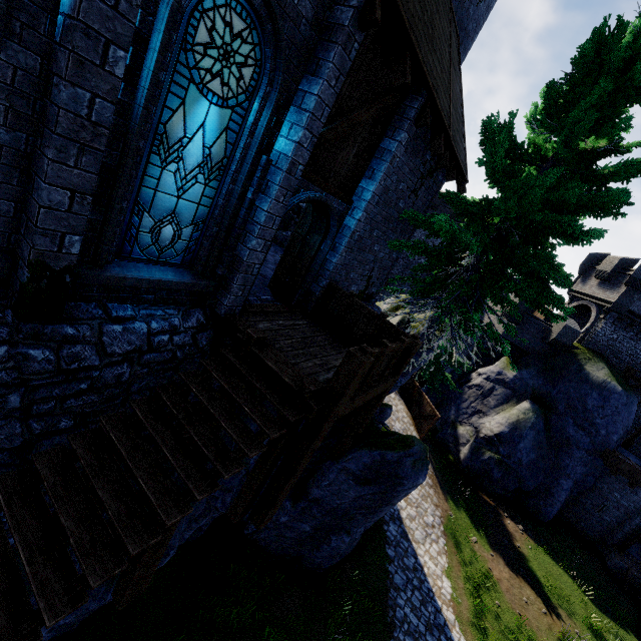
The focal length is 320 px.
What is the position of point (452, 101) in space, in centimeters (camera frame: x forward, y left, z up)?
(936, -385, 639)

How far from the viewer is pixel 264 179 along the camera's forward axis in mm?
5598

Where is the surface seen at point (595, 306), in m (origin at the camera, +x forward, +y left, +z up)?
(24.23, -20.79, 1.02)

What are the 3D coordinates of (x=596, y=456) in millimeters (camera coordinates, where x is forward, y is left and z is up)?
(20797, -17905, -8806)

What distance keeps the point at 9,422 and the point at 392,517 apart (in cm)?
1523

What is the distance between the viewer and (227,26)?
13.3ft

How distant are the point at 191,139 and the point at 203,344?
11.4 ft

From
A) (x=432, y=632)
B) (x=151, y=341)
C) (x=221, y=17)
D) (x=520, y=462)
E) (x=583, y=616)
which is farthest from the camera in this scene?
(x=520, y=462)

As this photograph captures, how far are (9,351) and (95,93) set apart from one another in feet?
10.0

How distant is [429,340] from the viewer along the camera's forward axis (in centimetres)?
1428

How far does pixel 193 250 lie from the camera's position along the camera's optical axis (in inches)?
219

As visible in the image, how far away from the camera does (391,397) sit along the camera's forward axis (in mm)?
21938

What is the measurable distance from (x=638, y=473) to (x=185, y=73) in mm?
29478

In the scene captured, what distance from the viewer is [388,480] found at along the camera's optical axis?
28.6 feet

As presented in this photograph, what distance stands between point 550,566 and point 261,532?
1718 cm

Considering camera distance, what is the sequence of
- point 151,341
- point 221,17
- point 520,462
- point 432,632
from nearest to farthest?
point 221,17
point 151,341
point 432,632
point 520,462

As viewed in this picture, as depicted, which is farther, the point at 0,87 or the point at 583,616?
the point at 583,616

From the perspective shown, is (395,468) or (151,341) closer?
(151,341)

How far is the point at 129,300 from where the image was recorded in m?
5.12

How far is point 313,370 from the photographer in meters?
6.21

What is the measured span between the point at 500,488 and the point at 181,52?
2542cm

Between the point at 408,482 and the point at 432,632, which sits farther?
the point at 432,632

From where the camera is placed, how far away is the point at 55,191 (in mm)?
3311
